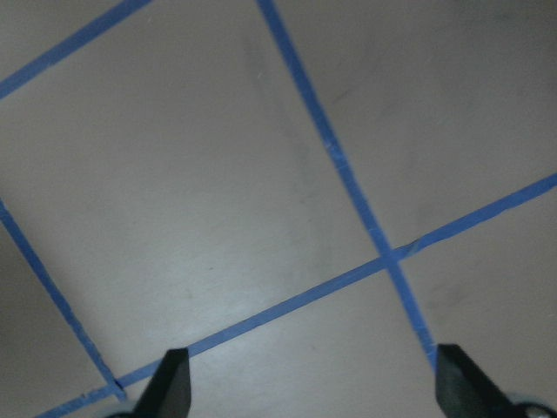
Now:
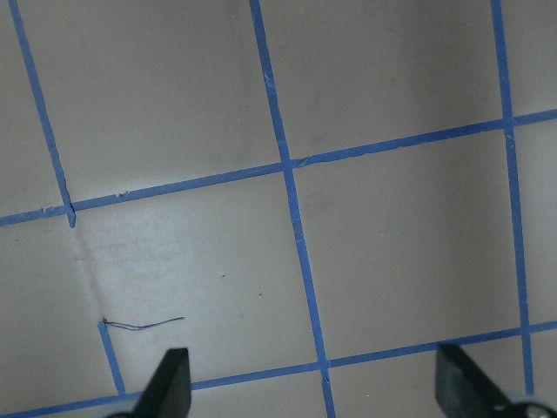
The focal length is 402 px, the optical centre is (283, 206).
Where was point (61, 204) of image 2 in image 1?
[103, 384]
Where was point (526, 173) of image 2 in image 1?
out of view
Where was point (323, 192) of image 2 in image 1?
[451, 282]
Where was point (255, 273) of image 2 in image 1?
[381, 408]
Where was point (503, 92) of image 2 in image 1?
out of view
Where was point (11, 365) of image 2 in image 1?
out of view
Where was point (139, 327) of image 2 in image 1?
out of view
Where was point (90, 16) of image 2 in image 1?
[63, 138]
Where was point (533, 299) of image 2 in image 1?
out of view
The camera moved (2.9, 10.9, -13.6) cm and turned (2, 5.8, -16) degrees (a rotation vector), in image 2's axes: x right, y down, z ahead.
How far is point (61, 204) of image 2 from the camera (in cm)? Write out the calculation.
Same point in image 1: (103, 384)
Lens distortion: small
Corrected for the turn = (103, 384) rotated by (-2, -5.8, 16) degrees = (1, 345)
Shift in y = 345 - 204 = 141 px
Pixels from centre = 345 - 206 = 139 px
Depth = (focal length × move down - pixels from centre × move ahead) / shift = (402 × 10.9 - 139 × (-13.6)) / 141 = (4381.8 - (-1890.4)) / 141 = 6272.2 / 141 = 44.5 cm
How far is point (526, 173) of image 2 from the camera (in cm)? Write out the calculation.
Same point in image 1: out of view, so can't triangulate
Depth by eye ≈ 43.7 cm
